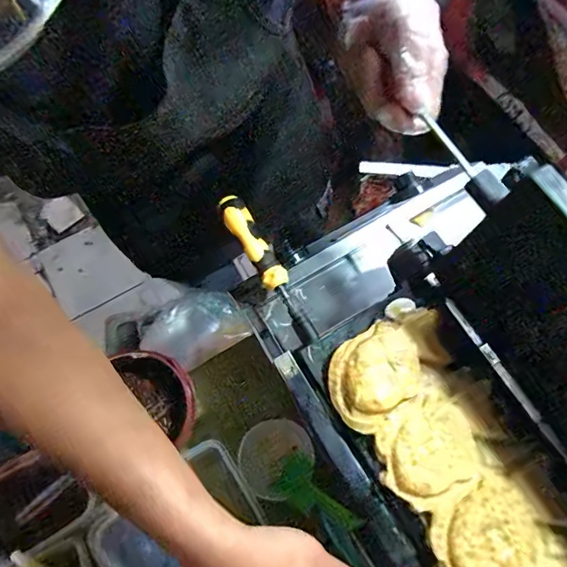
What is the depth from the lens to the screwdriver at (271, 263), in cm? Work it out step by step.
Edge pixels: (224, 197), (315, 340)
True span parallel to the image plane ≈ 18.0 cm
Span in pixels = sqrt((315 - 224)^2 + (340 - 197)^2) = 169 px
Focal length ≈ 430 px
Depth = focal length * true span / span in pixels = 430 * 18.0 / 169 = 45.8 cm
